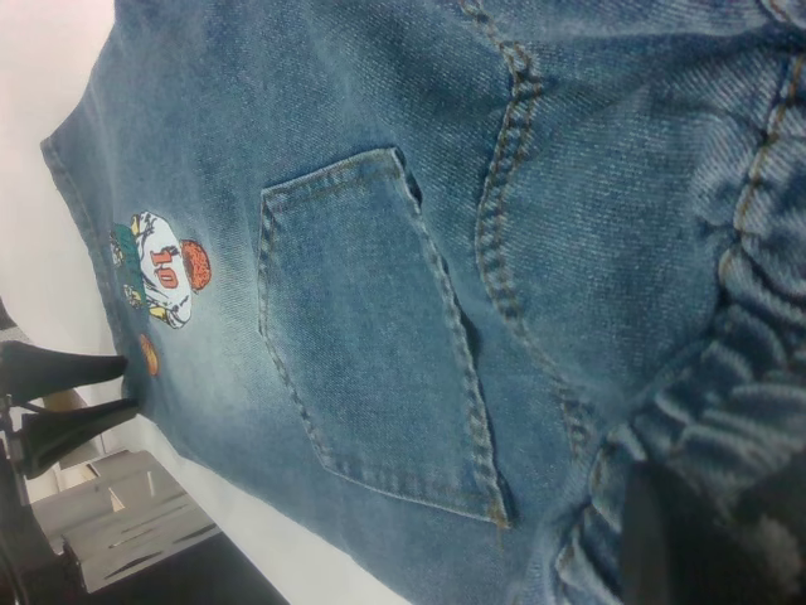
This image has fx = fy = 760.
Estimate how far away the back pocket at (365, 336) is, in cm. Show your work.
Physical span ≈ 12.1 cm
Edge pixels: (311, 174), (420, 502)
Apparent span = √((420 - 311)² + (502 - 174)²) = 346 px
Depth = focal length · physical span / apparent span = 760 · 12.1 / 346 = 26.6 cm
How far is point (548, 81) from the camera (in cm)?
17.8
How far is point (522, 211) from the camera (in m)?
0.182
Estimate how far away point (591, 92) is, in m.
0.167
